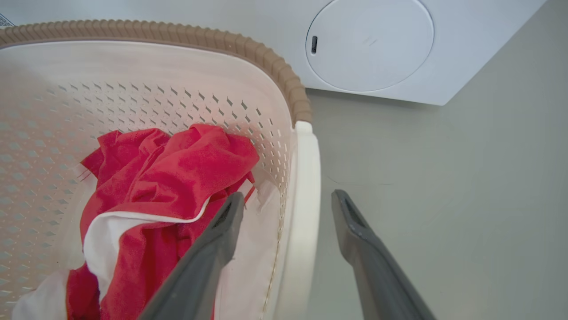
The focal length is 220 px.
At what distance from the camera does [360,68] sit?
0.197 meters

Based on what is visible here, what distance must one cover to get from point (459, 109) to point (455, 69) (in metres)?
0.096

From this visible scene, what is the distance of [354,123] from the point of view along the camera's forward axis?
0.828ft

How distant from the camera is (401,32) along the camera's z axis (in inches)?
6.15

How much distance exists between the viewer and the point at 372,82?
8.23 inches

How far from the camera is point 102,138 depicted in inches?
8.51

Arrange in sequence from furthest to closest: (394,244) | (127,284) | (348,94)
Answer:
(348,94), (394,244), (127,284)

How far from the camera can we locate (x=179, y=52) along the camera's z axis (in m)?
0.135

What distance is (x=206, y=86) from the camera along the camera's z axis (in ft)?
0.505

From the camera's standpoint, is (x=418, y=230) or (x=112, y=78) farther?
(x=418, y=230)

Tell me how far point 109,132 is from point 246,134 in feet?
0.489

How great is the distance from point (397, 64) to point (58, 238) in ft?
1.201

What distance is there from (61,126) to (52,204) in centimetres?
8.1

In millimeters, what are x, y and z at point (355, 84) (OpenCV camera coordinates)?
(71, -73, 217)

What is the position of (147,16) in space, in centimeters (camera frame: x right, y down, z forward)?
(-11.7, -12.3, 18.5)

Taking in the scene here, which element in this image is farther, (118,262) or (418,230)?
(418,230)

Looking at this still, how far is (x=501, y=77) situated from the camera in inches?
10.05

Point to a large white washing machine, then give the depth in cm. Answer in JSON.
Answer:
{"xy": [368, 45], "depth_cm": 17.2}
